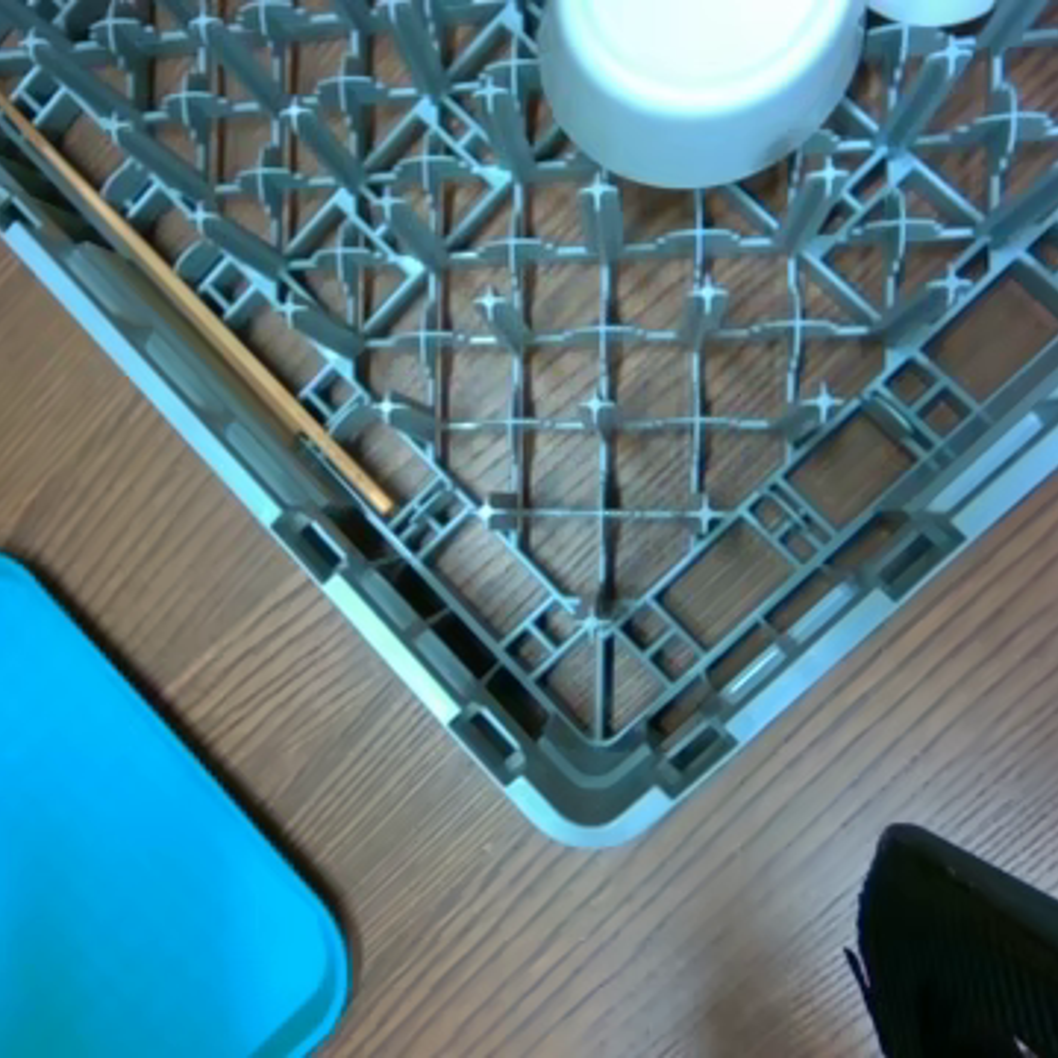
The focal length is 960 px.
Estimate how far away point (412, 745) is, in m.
0.440
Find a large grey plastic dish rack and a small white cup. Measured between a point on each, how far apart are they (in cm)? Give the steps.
Large grey plastic dish rack: pixel (603, 692), depth ≈ 40.0 cm
Small white cup: pixel (689, 83), depth ≈ 31.5 cm
Difference across the image ≈ 21.7 cm
Depth difference = 40.0 - 31.5 = 8.5 cm
Straight-line distance = sqrt(difference across the image^2 + depth difference^2) = sqrt(21.7^2 + 8.5^2) = 23.3 cm
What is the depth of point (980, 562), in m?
0.380
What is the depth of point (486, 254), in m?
0.411
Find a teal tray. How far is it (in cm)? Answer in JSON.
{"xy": [148, 944], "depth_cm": 47.4}
